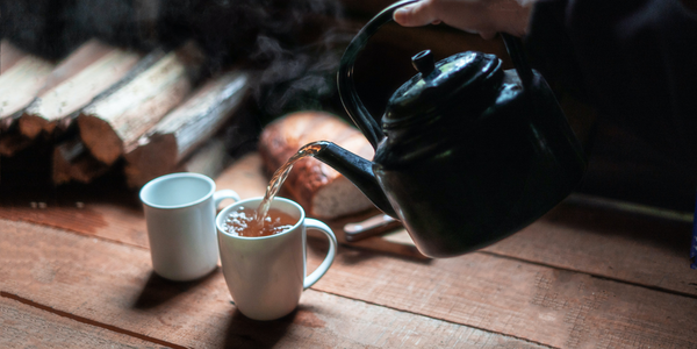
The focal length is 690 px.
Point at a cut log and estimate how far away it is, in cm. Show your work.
Location: (135, 105)
Edge pixels: (85, 145), (192, 48)
Size in pixels = √((192 − 85)² + (145 − 48)²) = 144 px
Actual size ≈ 21.0 cm
Distance from the camera = focal length × actual size ÷ size in pixels = 690 × 21.0 ÷ 144 = 100.6 cm
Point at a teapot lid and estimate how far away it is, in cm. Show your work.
Location: (444, 87)
Edge pixels: (382, 116), (501, 65)
Size in pixels = √((501 − 382)² + (116 − 65)²) = 129 px
Actual size ≈ 10.5 cm
Distance from the camera = focal length × actual size ÷ size in pixels = 690 × 10.5 ÷ 129 = 56.2 cm
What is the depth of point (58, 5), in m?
1.143
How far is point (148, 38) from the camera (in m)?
1.158
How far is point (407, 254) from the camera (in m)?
0.866
